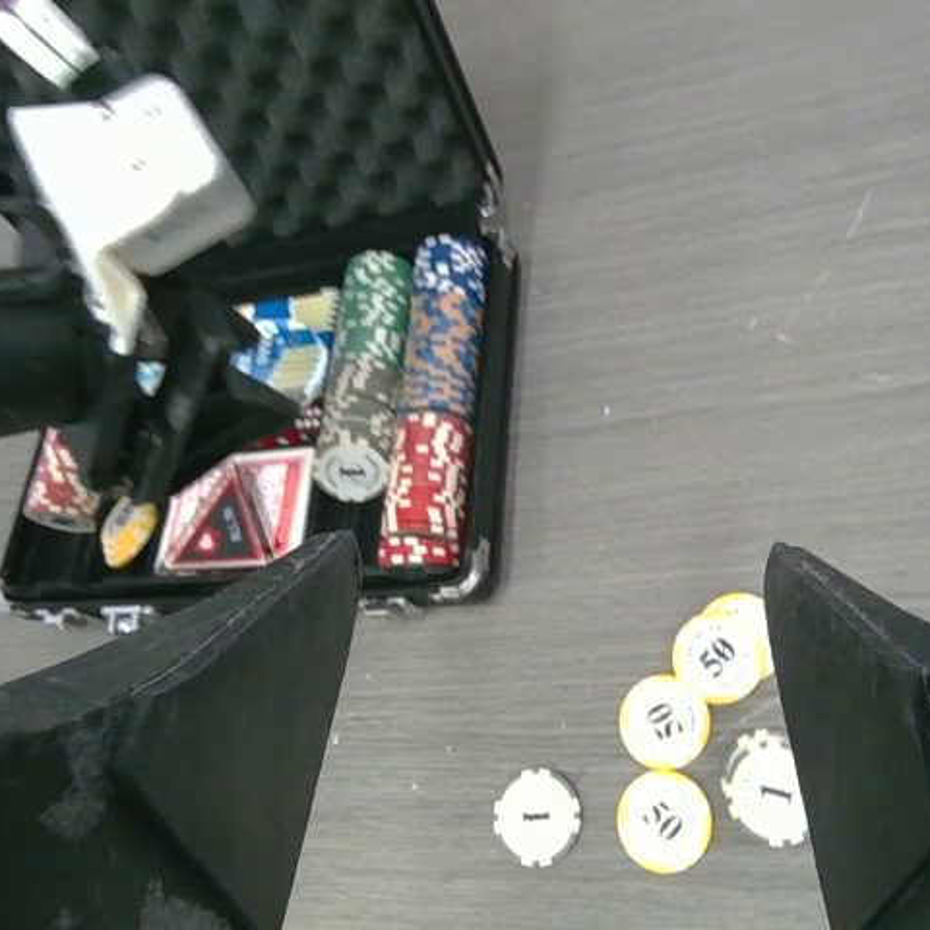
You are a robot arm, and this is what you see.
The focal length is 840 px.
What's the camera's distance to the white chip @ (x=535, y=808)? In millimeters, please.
Approximately 365 millimeters.
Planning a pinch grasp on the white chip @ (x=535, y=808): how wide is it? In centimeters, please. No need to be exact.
4 centimeters, roughly.
